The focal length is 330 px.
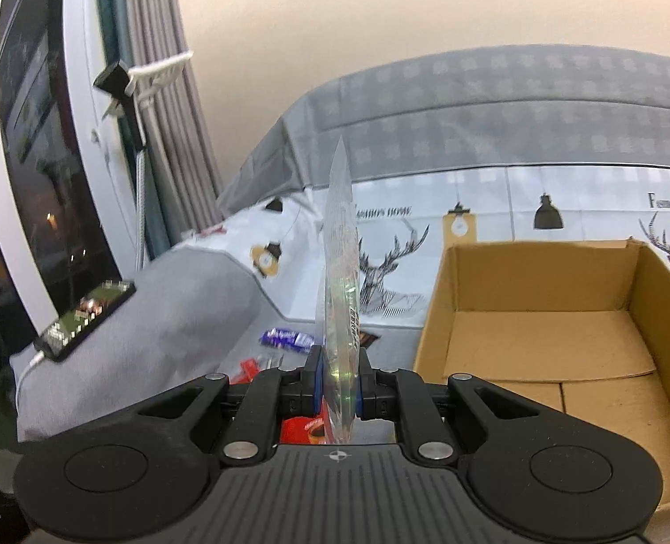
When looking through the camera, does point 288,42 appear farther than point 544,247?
Yes

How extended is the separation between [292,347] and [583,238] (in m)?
0.52

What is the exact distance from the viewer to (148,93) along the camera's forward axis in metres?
0.67

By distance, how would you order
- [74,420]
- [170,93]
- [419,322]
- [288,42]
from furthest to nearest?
[170,93]
[288,42]
[419,322]
[74,420]

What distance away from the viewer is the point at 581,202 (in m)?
0.46

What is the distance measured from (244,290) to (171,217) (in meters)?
0.53

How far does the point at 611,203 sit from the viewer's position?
0.43m

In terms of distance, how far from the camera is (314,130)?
0.69m

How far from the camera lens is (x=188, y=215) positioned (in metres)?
0.97

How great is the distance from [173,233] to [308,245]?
485 mm

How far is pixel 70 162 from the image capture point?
98.5cm

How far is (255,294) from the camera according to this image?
1.730 ft

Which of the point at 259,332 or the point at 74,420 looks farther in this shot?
the point at 259,332

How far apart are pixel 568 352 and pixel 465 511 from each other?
37.1cm

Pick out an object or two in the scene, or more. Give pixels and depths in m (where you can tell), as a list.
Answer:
- phone (86, 321): 0.321 m
- candy bag (341, 264)
- purple bar (285, 339): 0.491 m
- box (545, 281): 0.360 m
- red pack (307, 429)

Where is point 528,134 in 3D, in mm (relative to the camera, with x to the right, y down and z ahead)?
(355, -255, 493)

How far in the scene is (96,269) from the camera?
3.448ft

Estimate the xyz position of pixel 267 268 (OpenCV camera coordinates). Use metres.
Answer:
(-0.115, -0.005, 0.556)
